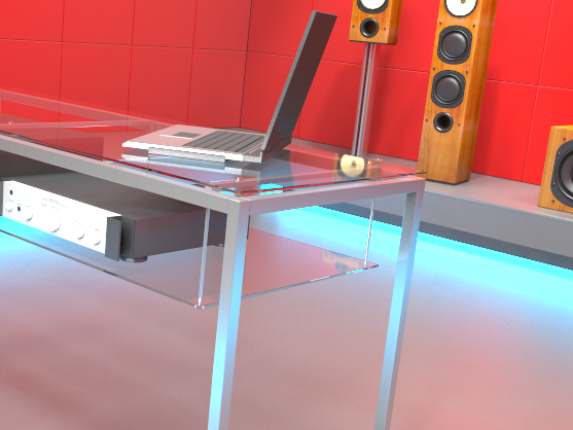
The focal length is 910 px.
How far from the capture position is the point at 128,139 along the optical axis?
187 centimetres

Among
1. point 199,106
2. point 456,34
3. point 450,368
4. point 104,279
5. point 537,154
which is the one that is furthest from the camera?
point 199,106

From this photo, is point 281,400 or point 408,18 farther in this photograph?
point 408,18

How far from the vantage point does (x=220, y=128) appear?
5977 mm

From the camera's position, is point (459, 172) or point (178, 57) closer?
point (459, 172)

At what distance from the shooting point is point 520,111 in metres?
4.88

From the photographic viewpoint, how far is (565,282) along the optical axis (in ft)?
12.9

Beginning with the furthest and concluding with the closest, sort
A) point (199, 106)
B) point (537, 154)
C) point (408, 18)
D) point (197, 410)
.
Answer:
point (199, 106)
point (408, 18)
point (537, 154)
point (197, 410)

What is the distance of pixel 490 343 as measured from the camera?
3.02m

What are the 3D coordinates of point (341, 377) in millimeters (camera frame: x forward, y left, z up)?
(2577, -152, -456)

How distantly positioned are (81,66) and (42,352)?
9.23 feet

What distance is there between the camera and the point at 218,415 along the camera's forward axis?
58.7 inches

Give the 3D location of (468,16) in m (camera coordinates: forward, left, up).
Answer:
(4.41, -0.85, 0.93)

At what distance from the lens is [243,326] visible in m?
2.91

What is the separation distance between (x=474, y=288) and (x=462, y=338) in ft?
2.20

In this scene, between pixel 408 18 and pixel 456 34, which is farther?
pixel 408 18

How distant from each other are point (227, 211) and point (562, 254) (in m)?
2.83

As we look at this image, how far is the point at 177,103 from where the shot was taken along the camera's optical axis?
5621mm

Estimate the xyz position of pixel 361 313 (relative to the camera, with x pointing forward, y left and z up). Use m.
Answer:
(3.19, -0.26, -0.34)

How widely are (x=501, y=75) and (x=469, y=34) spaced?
577 millimetres

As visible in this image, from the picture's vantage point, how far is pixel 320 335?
290cm

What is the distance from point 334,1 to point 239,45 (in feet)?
2.43

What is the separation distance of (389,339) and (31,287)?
1583 mm
